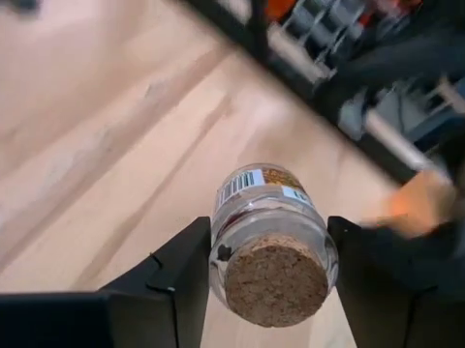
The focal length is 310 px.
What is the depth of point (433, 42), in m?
0.11
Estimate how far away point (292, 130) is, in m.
0.46
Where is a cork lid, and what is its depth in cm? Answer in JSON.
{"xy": [277, 280], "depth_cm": 8.4}
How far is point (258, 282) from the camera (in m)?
0.08
